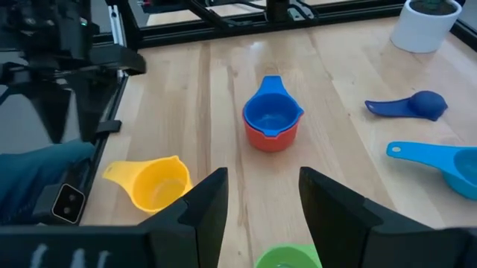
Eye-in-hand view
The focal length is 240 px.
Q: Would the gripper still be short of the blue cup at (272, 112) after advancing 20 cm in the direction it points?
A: yes
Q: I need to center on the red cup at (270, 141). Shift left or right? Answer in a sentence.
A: Measured against the claw, the red cup at (270, 141) lies right.
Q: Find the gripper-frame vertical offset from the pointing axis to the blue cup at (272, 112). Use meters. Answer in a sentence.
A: In the tool frame, the vertical correction needed to align with the blue cup at (272, 112) is 0.046 m down.
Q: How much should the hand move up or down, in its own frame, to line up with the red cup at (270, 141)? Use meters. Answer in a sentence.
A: The gripper's vertical error to the red cup at (270, 141), expressed in its own frame, is 0.074 m down.
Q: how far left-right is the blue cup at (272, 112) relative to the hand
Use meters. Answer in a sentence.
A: Seen from the wrist camera, the blue cup at (272, 112) is offset from the fingertips by 0.042 m to the right.
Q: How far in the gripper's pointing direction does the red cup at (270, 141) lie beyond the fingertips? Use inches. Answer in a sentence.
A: Depth-wise, along the approach, the red cup at (270, 141) lies in front of the fingers by 8.7 in.
